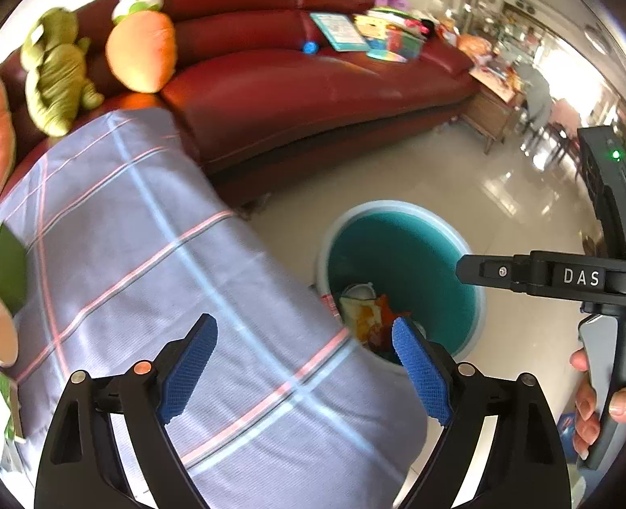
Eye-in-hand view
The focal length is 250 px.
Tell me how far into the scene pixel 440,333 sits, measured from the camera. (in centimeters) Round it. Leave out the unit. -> 33
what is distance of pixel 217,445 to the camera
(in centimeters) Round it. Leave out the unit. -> 12
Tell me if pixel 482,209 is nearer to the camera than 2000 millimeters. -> Yes.
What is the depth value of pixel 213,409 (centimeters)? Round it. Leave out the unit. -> 13
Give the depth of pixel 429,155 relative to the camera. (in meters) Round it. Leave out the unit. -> 1.17
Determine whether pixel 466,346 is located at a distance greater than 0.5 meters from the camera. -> No.
